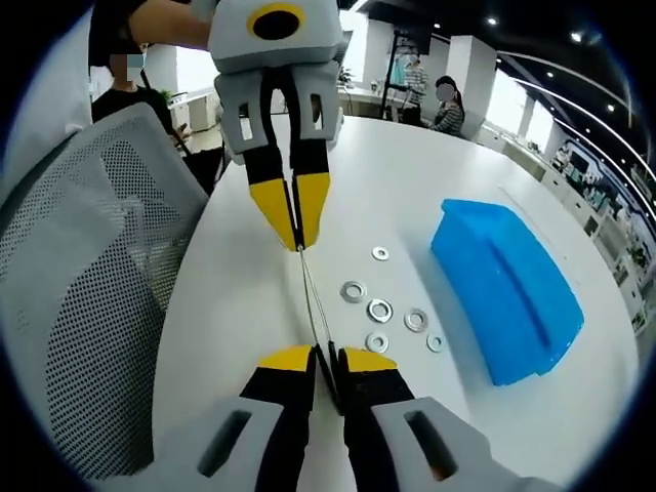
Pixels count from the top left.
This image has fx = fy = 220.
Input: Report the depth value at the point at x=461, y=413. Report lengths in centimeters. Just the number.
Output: 9.4
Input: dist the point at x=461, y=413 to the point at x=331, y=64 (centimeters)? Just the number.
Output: 25.1
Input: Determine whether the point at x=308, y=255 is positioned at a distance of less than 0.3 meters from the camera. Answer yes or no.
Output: Yes.
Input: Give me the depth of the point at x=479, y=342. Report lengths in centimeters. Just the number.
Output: 13.2
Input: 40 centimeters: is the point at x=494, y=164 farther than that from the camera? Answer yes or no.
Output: Yes.
